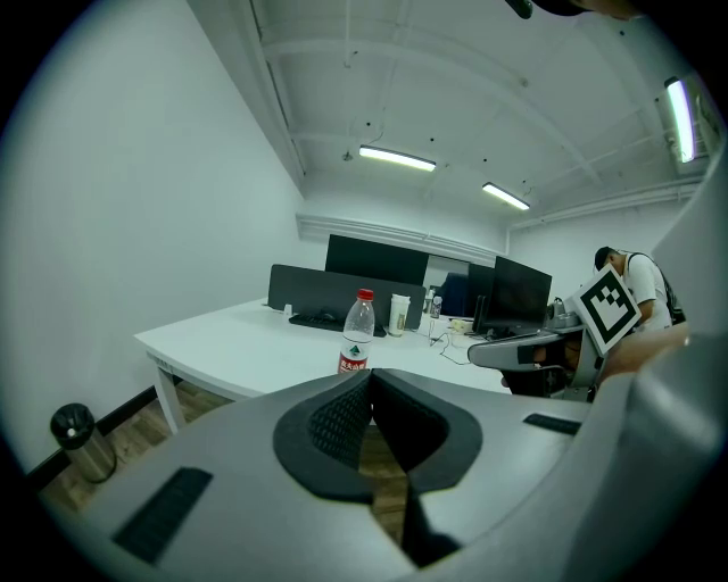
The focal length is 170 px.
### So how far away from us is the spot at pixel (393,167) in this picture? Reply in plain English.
The spot at pixel (393,167) lies at roughly 3.07 m from the camera.

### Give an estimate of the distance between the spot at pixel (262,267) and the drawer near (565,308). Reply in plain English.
I can't see the drawer here.

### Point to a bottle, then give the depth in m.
(358,333), 0.34 m

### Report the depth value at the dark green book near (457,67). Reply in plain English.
The camera can't see the dark green book from here.

